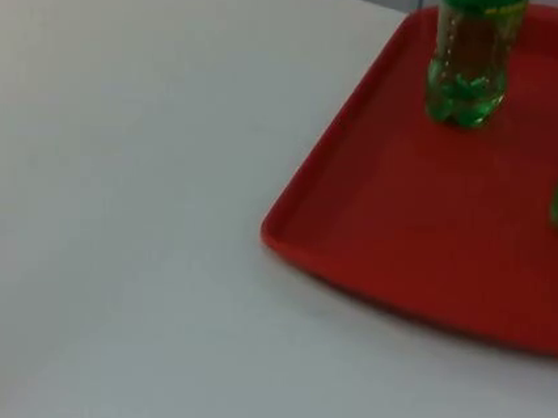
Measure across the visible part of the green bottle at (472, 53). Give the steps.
Real span ≈ 5.2 cm
Edge pixels: (436, 47), (507, 59)
Span in the image = sqrt((507 - 436)^2 + (59 - 47)^2) = 72 px
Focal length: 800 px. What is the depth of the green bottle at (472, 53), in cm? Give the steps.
Depth = focal length * real span / span in the image = 800 * 5.2 / 72 = 57.8 cm
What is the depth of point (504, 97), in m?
0.658
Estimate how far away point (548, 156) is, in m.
0.607
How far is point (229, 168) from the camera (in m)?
0.620
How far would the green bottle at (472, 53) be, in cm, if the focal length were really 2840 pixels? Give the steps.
Depth = focal length * real span / span in the image = 2840 * 5.2 / 72 = 205.1 cm
